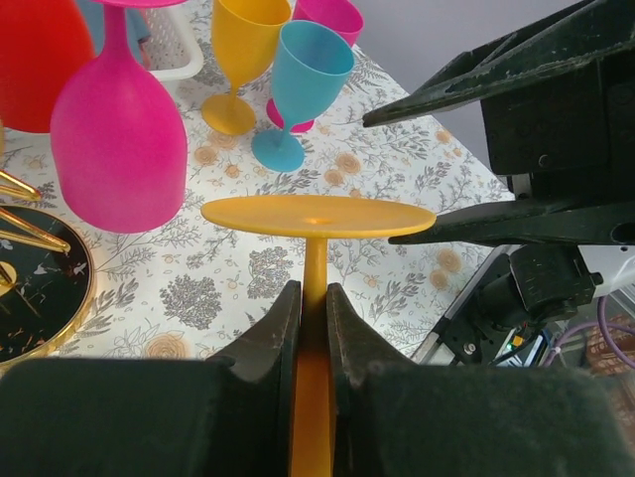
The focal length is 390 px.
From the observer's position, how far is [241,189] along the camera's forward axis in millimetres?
487

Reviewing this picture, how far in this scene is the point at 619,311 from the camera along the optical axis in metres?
0.662

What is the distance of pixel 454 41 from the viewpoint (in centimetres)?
66.5

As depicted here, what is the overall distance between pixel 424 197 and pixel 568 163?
44.1cm

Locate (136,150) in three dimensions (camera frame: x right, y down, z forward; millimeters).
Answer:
(-103, -52, 215)

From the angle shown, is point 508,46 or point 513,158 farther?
point 513,158

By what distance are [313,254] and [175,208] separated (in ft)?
0.597

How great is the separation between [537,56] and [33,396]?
0.507 ft

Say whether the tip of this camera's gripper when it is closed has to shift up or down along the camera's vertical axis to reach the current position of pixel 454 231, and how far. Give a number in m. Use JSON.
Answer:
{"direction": "up", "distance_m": 0.023}

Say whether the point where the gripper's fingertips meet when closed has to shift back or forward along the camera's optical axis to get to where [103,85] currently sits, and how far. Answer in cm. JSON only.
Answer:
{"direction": "forward", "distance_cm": 4.5}

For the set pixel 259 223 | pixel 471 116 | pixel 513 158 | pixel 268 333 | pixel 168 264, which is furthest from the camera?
pixel 471 116

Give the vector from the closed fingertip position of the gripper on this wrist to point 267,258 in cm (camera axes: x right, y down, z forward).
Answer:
(-5.8, -0.1, 30.4)

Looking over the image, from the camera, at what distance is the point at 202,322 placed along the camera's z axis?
0.393 meters

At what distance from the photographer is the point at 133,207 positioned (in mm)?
244

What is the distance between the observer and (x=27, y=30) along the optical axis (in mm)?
226

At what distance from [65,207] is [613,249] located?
0.569 meters

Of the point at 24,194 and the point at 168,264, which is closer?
the point at 24,194

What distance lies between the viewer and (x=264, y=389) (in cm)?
5.6

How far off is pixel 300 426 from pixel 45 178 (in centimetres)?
42.6

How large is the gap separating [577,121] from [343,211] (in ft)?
0.340

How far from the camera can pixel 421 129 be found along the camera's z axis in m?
0.679

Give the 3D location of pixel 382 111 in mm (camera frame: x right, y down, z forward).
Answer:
(23, -48, 139)

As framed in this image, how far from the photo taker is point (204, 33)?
60.4cm

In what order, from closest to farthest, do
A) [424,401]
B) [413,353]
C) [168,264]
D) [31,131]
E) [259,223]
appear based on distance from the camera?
[424,401] → [259,223] → [31,131] → [168,264] → [413,353]

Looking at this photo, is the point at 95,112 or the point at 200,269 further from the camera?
the point at 200,269

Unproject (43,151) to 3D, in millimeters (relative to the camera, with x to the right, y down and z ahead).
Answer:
(-305, -101, 420)

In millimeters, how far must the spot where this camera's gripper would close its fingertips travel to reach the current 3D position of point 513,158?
115
